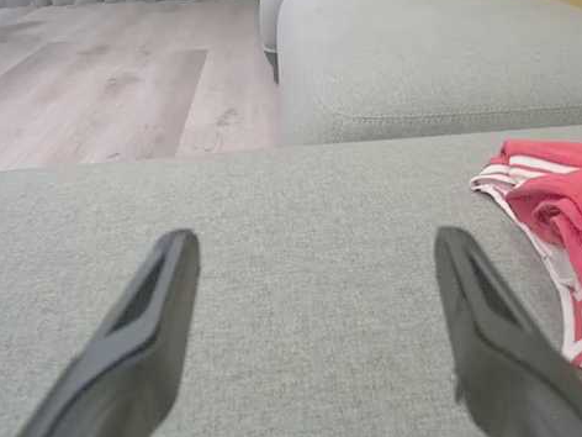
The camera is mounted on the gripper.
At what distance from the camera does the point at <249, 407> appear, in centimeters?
Around 22.5 cm
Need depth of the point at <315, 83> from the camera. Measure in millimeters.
Around 750 mm
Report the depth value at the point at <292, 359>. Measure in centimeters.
Around 24.4 cm
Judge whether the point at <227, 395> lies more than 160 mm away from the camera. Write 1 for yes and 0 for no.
1
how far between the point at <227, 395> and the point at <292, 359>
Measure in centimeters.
Around 3.0 cm
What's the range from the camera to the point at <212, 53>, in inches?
Around 89.6 in
